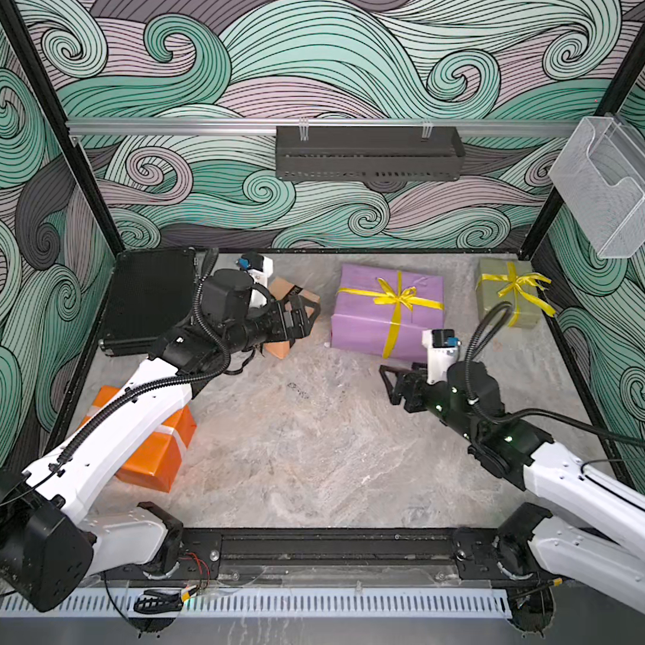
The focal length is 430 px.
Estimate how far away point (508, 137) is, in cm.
101.6
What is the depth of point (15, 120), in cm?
83.9
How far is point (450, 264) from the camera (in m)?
1.21
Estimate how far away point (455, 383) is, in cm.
61.3
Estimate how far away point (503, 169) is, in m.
1.08
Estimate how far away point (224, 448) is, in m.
0.88
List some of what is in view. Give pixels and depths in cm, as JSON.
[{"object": "yellow ribbon on green box", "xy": [520, 285], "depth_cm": 106.2}]
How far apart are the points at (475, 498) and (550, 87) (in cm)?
86.6
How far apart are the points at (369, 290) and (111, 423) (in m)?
0.65
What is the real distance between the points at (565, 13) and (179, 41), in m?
0.74
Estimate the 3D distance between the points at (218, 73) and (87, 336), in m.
0.72
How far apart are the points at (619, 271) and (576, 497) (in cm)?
61.9
